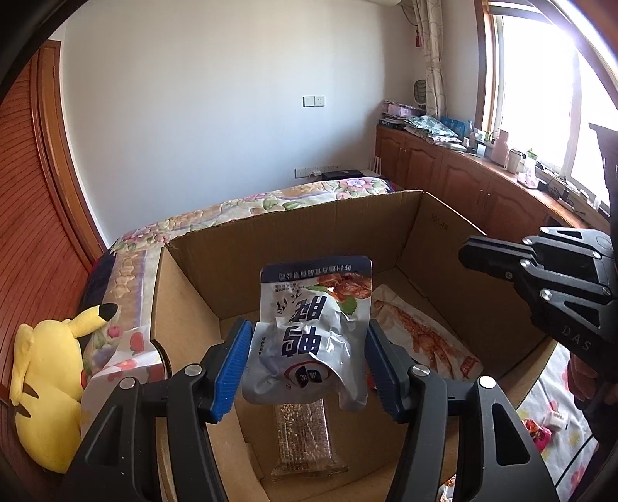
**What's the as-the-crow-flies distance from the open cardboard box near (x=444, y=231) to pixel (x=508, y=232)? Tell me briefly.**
Just about 94.5 centimeters.

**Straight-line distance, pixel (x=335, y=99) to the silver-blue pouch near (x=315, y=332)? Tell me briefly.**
My estimate is 155.6 centimeters.

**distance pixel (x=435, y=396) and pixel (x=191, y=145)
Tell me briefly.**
I'd say 144.3 centimeters.

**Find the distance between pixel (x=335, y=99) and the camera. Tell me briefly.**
124.4 centimeters or so.

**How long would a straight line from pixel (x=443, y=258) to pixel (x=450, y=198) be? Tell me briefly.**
Best guess: 109.8 centimeters.

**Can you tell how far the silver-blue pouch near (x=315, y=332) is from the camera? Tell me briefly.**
It's about 12.2 centimeters away.

